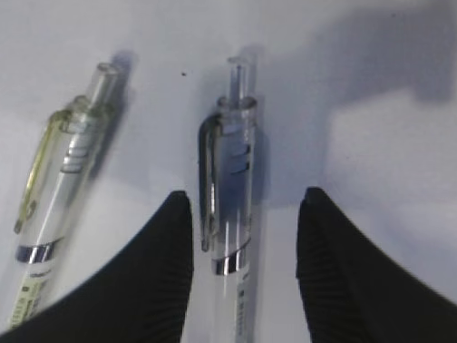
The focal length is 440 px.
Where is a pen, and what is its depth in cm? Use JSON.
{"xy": [73, 134], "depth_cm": 11.9}
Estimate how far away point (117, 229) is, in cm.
13.7
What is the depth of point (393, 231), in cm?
13.7
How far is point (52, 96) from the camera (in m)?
0.124
